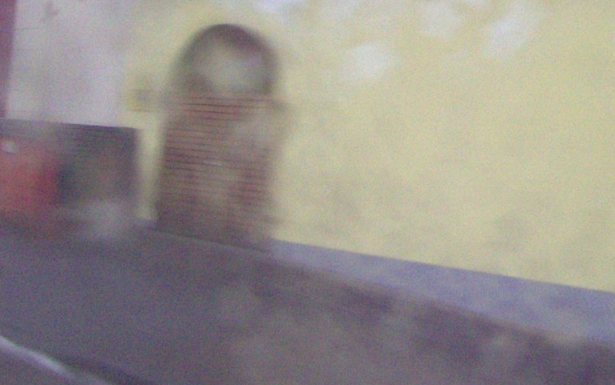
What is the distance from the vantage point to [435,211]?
717cm

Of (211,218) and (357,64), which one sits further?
(211,218)

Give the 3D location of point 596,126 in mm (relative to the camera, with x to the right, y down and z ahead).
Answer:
(2665, -583, 6120)

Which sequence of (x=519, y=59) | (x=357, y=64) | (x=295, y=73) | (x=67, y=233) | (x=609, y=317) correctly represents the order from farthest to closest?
(x=67, y=233) > (x=295, y=73) > (x=357, y=64) > (x=519, y=59) > (x=609, y=317)

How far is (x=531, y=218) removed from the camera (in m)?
6.52

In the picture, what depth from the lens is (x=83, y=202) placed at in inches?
409

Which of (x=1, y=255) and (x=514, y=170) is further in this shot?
(x=1, y=255)

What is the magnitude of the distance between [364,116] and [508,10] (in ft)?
6.39

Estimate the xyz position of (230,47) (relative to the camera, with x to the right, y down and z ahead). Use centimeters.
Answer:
(-117, -220, 1130)

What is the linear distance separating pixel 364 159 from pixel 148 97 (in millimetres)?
3585

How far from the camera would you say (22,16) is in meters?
13.0

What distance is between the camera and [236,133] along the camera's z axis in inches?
350

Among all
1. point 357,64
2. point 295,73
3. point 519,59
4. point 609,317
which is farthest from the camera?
point 295,73

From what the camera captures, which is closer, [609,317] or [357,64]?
[609,317]

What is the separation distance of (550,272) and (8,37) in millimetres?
10461

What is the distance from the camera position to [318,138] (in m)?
8.12

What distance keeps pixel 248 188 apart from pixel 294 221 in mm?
735

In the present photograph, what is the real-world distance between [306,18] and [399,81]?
1517 millimetres

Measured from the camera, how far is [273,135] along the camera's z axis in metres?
8.46

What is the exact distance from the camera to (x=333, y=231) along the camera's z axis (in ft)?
26.2

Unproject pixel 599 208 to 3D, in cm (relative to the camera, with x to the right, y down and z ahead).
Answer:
(268, 15, 609)

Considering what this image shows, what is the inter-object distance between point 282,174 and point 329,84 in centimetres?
118

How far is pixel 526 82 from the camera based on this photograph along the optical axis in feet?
21.5
